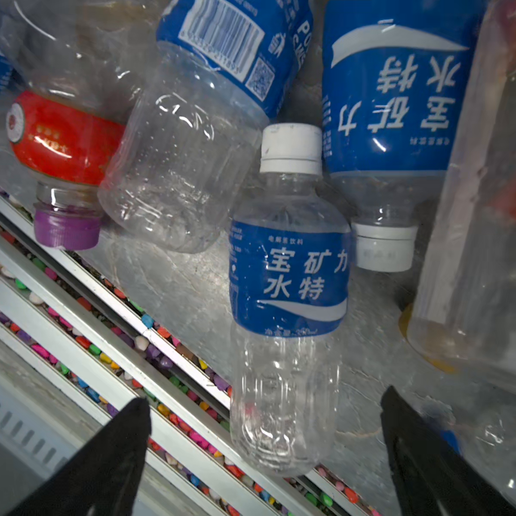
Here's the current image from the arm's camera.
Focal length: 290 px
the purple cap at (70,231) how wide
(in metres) Approximately 0.019 m
